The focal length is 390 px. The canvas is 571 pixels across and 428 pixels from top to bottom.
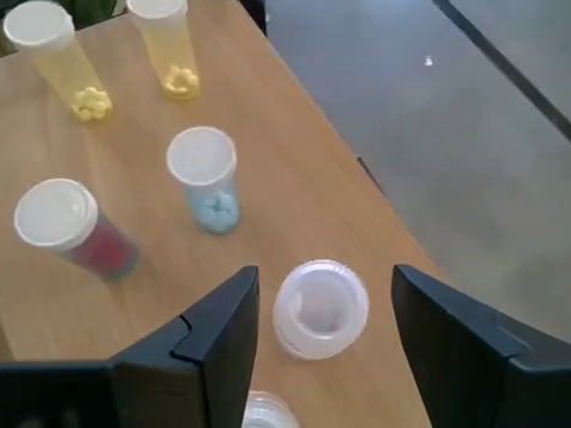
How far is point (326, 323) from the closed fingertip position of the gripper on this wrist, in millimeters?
29

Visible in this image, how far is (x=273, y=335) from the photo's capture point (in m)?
0.181

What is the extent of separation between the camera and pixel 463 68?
4.953ft

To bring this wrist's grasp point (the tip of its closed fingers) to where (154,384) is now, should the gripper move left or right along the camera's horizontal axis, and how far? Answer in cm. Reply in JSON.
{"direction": "left", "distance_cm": 2.8}

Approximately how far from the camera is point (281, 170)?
0.214 metres

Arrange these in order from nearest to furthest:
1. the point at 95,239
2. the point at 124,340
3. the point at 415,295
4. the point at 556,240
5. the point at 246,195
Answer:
the point at 415,295 → the point at 95,239 → the point at 124,340 → the point at 246,195 → the point at 556,240

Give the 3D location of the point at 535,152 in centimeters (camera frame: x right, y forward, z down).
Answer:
(91.8, 137.8, -22.5)

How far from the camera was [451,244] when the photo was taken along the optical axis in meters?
1.228

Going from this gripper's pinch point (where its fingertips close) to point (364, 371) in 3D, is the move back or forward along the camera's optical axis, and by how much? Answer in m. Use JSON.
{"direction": "forward", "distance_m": 0.068}

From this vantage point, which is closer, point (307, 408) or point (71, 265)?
point (307, 408)

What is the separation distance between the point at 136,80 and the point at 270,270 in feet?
0.465

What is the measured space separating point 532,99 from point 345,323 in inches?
67.40

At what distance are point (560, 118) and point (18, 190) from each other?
5.788 feet

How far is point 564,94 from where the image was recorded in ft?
4.891

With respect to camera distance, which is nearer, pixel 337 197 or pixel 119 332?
pixel 119 332

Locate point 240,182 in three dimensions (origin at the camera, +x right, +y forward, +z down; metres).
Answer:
(-0.024, 0.210, -0.017)

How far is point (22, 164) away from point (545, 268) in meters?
1.423

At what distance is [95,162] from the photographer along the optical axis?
21.1cm

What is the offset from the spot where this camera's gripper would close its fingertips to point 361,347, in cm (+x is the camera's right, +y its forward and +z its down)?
(2.2, 7.2, 4.4)

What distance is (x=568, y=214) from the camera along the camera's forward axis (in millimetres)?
1291

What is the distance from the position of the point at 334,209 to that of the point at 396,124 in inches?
50.57

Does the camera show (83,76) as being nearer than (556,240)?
Yes

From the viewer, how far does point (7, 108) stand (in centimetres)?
22.2

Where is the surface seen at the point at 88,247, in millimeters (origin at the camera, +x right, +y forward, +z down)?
(-75, 149, 13)

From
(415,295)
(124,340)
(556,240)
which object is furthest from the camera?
(556,240)

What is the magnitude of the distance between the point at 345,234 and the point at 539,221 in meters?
1.358

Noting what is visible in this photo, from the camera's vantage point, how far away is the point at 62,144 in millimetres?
215
